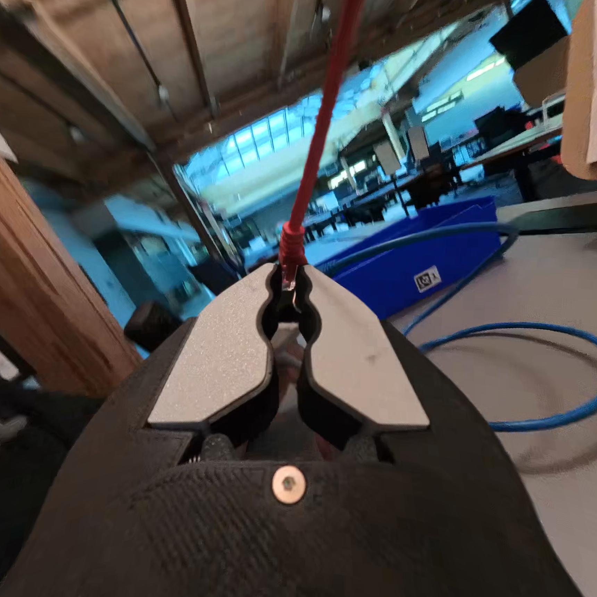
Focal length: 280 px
The grey table at (551,281) and the spot at pixel (16,80) sit about 4.38 m from each other.
The wooden post at (27,281) and the blue bin at (425,263) sit about 0.88 m from each other.
The spot at pixel (424,573) and the spot at pixel (128,105) sit about 5.17 m from each other.
The spot at pixel (61,21) and the spot at pixel (331,236) sit about 3.13 m from each other.
The spot at pixel (116,83) and the spot at pixel (496,101) sit about 6.05 m from each other.
From the look of it, the grey table at (551,281) is 0.36 m from the camera.
Between the spot at pixel (128,105) and the wooden post at (27,281), the nearer to the camera turns out to be the wooden post at (27,281).
From where the picture was taken, the blue bin at (425,263) is about 0.45 m away.
